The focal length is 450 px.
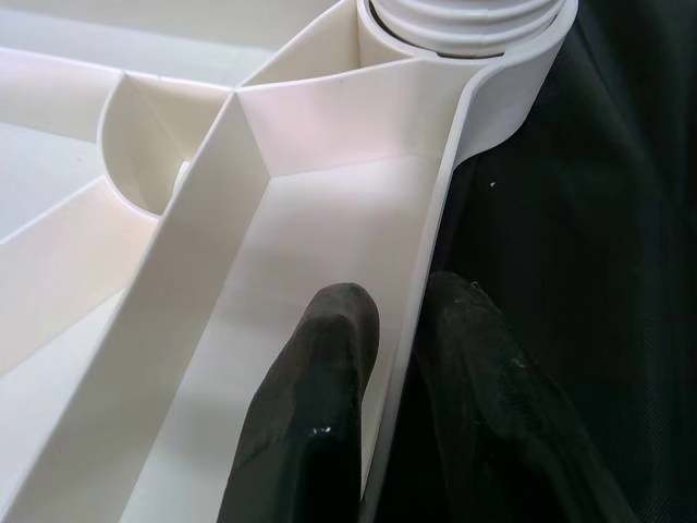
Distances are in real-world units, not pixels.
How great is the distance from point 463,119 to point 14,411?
0.153m

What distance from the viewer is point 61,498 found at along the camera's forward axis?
0.093m

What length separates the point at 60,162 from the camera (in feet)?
0.579

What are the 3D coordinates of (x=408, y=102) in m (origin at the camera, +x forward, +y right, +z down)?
(0.135, 0.017, -0.048)

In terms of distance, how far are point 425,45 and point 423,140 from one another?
0.030 m

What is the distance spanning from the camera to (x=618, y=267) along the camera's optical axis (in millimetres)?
126

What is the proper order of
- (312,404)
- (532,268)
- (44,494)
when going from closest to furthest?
(312,404), (44,494), (532,268)

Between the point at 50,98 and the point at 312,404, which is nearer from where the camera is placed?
the point at 312,404

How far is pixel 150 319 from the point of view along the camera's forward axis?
0.112 metres

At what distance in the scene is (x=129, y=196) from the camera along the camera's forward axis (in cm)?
13.7

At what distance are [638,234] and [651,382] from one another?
0.046m

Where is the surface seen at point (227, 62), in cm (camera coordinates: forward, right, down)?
(19.4, -5.5, -8.6)

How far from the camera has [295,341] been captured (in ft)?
0.239

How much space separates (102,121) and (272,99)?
5.5 cm

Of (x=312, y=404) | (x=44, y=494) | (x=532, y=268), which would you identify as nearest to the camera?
(x=312, y=404)

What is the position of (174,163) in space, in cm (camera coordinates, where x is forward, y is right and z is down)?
(16.4, -6.6, -3.5)

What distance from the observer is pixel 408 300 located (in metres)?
0.087

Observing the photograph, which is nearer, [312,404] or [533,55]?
[312,404]

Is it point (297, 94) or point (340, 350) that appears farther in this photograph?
point (297, 94)

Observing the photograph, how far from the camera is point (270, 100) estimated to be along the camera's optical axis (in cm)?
13.9

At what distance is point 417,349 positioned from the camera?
0.285 ft

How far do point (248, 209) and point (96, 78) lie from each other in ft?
0.224

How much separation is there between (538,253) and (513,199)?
0.021 meters
